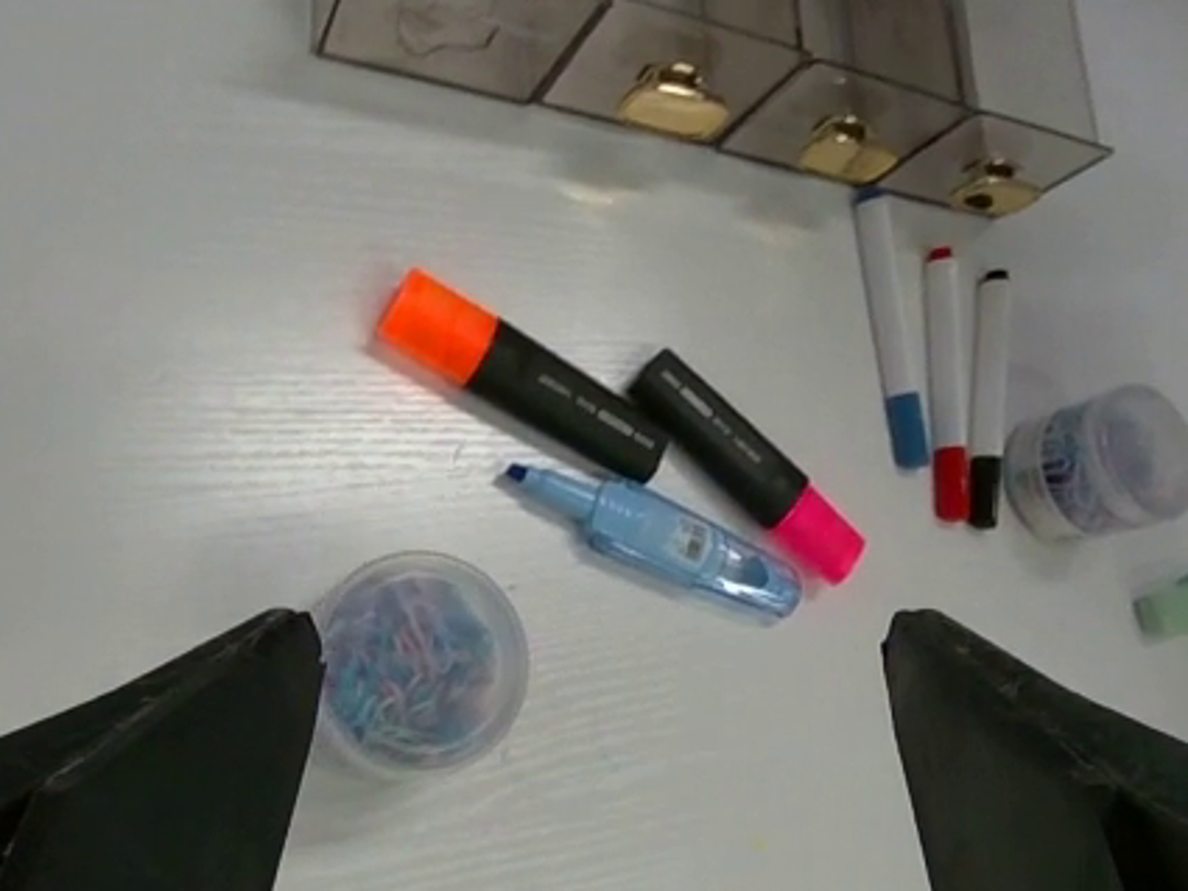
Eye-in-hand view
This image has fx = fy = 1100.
- the orange highlighter at (462, 342) - width: 0.025 metres
- the blue marker at (638, 529) distance from viewpoint: 0.368 metres
- the blue marker at (638, 529) measured width: 0.026 metres
- distance between the pink highlighter at (694, 411) and the orange highlighter at (462, 342): 0.087 metres
- est. length of the orange highlighter at (462, 342): 0.103 metres
